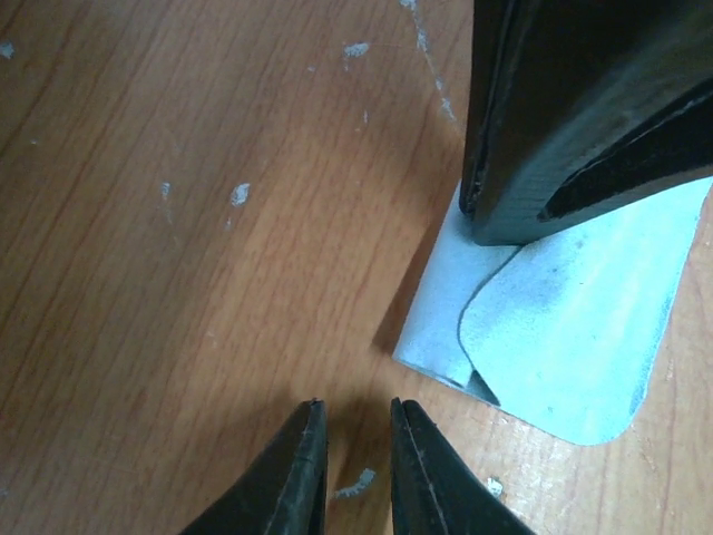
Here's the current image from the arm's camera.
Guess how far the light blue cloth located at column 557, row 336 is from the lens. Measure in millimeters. 103 mm
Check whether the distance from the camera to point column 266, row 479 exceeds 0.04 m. yes
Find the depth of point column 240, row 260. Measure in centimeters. 10.4 cm
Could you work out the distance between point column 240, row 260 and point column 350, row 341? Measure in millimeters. 32 mm
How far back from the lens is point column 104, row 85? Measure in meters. 0.109 m
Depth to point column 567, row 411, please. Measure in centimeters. 10.1 cm
